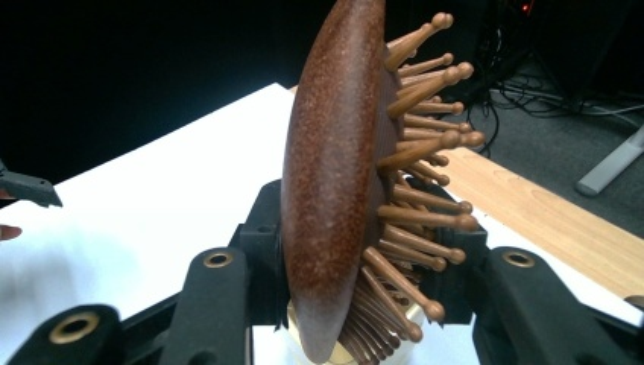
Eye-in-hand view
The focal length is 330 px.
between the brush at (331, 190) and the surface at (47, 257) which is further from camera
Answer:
The surface at (47, 257).
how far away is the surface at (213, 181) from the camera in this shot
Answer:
About 42.0 cm.
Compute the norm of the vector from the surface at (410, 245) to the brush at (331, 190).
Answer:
About 3.0 cm.
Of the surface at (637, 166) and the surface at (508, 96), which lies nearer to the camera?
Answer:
The surface at (637, 166).
